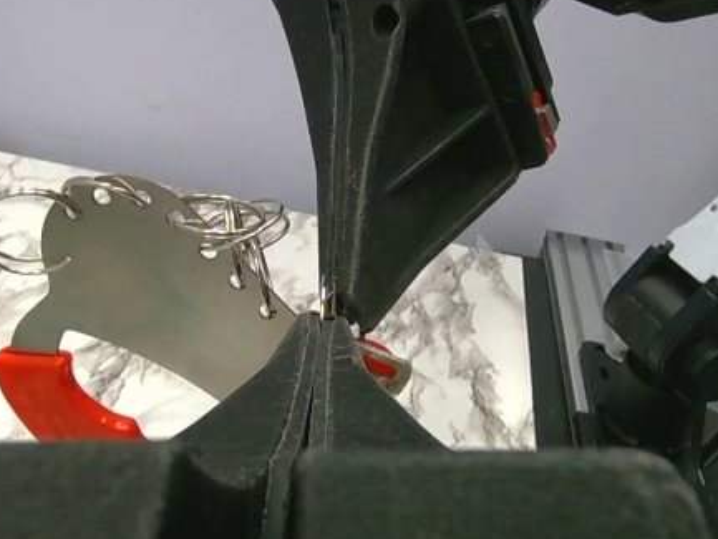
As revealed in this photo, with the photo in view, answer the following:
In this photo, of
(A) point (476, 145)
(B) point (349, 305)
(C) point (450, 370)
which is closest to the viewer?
(B) point (349, 305)

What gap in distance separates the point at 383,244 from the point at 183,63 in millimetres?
645

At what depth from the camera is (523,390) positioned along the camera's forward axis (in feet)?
1.788

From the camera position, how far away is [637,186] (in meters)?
0.731

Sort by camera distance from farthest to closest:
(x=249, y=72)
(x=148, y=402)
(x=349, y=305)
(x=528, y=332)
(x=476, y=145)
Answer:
(x=249, y=72), (x=528, y=332), (x=148, y=402), (x=476, y=145), (x=349, y=305)

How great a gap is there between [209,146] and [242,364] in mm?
660

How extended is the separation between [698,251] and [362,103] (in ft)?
1.139

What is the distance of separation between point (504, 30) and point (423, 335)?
423mm

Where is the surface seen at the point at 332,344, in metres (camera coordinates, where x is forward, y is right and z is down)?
(0.123, -0.005, 0.014)

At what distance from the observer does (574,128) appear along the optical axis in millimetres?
707

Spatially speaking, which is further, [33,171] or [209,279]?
[33,171]

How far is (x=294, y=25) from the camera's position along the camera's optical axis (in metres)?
0.190

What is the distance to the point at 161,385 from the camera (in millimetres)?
491

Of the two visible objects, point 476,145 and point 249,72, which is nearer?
point 476,145

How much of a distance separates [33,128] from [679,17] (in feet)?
2.547

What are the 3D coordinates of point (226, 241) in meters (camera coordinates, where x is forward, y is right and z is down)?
(0.158, -0.032, -0.007)

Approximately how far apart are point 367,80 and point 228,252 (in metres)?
0.059

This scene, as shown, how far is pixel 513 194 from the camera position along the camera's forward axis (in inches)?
29.95

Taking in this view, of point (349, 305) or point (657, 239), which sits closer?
point (349, 305)

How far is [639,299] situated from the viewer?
0.453 m

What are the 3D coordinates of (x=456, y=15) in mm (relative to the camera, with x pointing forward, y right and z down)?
(181, 28, -72)

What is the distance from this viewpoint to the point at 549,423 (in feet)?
1.704

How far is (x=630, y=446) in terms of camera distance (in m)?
0.494
